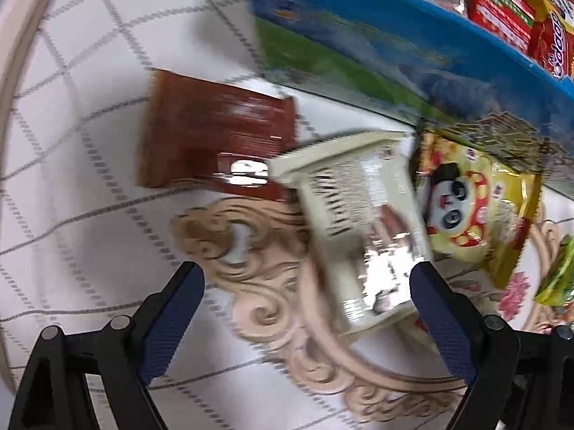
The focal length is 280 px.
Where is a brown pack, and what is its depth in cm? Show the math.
Pixel: (216, 144)
Opposite edges: (208, 189), (230, 84)
Span in the image = √((230 − 208)² + (189 − 84)²) = 107 px
Real span ≈ 5.6 cm
Depth = focal length × real span ÷ span in the image = 280 × 5.6 ÷ 107 = 14.7 cm
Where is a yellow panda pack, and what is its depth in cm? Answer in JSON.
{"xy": [473, 208], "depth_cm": 15.3}
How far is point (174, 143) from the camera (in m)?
0.134
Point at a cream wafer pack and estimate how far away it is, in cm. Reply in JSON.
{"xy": [359, 226], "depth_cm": 14.7}
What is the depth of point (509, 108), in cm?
8.7
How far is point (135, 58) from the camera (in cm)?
13.1
